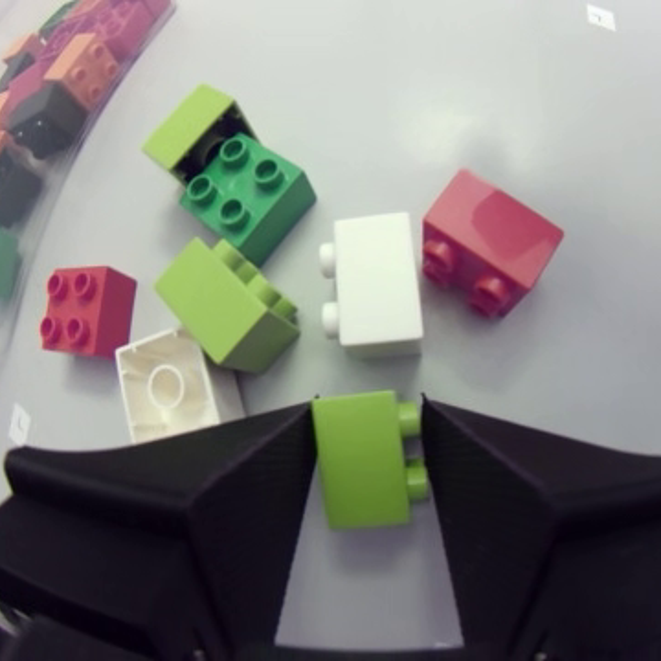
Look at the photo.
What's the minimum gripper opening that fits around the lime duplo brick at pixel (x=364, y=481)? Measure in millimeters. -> That'd be about 20 mm.
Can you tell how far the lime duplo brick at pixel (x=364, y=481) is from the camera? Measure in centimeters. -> 8.5 cm, roughly.
